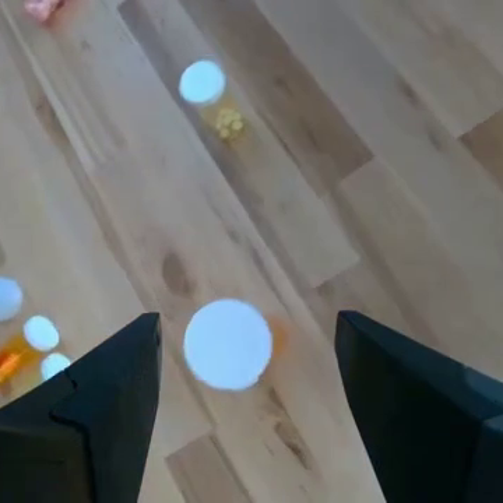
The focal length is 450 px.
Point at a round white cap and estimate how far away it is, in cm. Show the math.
Pixel: (41, 333)
Edges: (27, 320), (54, 346)
Size in pixels = √((54 − 27)² + (346 − 320)²) = 37 px
Actual size ≈ 2.8 cm
Distance from the camera = focal length × actual size ÷ size in pixels = 450 × 2.8 ÷ 37 = 34.1 cm
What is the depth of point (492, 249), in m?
0.258
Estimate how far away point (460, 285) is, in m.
0.260
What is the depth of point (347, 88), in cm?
29.9
